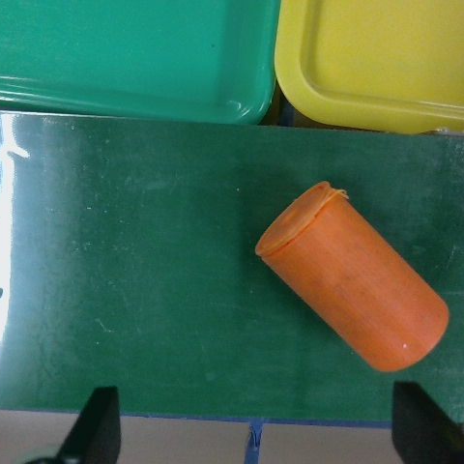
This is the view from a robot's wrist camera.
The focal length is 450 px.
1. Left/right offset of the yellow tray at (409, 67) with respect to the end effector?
10.7 centimeters to the right
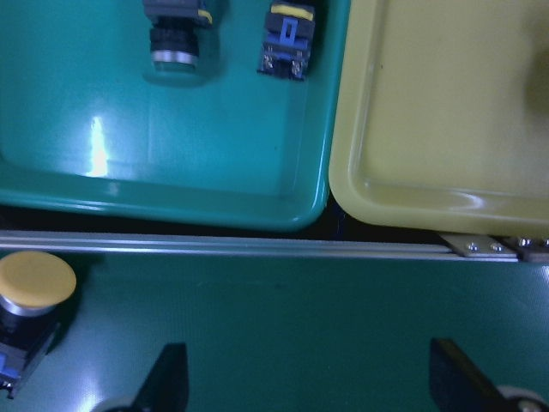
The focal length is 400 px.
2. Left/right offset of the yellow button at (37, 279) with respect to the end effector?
13.7 centimeters to the left
